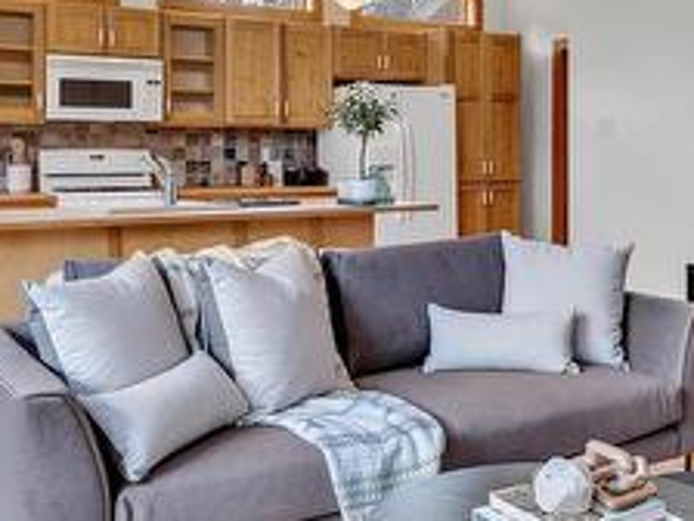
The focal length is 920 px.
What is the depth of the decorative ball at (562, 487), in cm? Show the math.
Endpoints: (531, 487), (593, 487)
Physical size ≈ 11.3 cm
Apparent size = 593 - 531 = 62 px
Distance = focal length · physical size / apparent size = 920 · 11.3 / 62 = 167.7 cm
